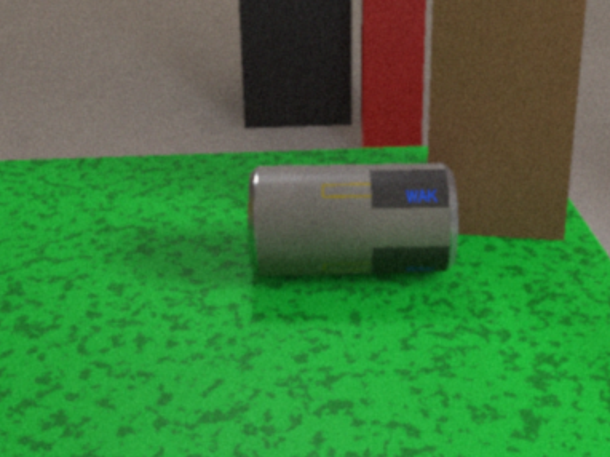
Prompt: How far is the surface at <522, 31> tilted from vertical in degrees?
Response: 0

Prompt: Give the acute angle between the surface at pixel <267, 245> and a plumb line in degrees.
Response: 1

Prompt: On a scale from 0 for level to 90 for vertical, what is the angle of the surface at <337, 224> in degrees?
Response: 69

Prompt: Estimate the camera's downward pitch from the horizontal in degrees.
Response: 27

